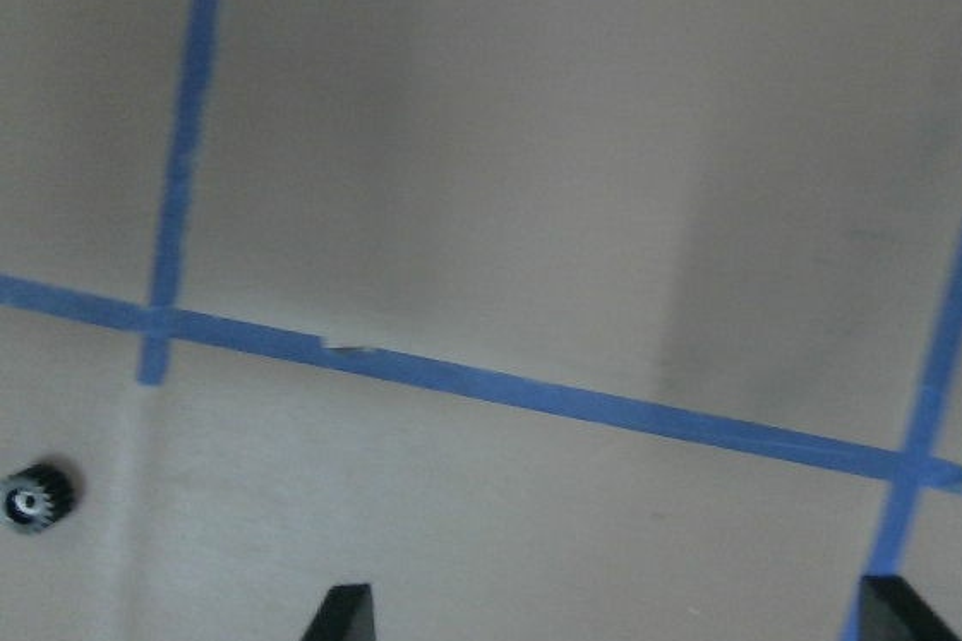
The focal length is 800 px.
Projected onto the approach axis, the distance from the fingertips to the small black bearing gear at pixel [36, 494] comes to 10.6cm.
